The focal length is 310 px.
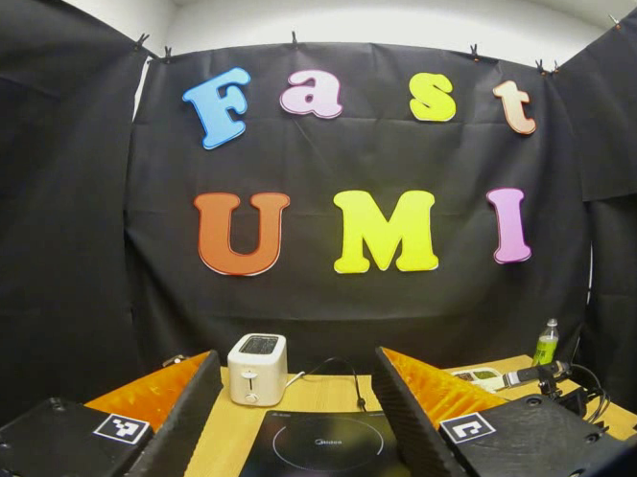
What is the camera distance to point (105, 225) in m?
0.840

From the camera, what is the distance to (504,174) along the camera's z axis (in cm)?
98.5

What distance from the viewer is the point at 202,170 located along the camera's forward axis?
1.005m

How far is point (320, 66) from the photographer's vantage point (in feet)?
3.435

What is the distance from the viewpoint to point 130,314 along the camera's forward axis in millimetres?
895

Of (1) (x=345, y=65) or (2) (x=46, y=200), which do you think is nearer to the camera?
(2) (x=46, y=200)

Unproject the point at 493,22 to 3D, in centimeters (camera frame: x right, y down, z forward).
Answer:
(103.2, -136.5, 109.5)

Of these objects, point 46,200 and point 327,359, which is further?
point 327,359

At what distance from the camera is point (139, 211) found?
3.187 feet

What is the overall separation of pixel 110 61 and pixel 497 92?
161.3cm

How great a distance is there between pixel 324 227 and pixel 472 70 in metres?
1.035

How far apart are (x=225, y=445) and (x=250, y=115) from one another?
114.1cm

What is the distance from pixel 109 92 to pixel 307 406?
1353 mm

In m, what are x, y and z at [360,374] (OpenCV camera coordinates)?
(0.144, 0.519, 0.934)

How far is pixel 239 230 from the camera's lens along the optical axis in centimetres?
98.3

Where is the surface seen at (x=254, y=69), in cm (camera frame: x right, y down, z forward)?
(-25.2, -77.6, 104.6)

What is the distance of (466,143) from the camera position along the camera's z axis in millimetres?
1003

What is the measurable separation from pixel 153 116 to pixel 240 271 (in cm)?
80.2

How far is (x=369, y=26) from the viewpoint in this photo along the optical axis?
121.1cm

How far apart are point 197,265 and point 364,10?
5.635 feet
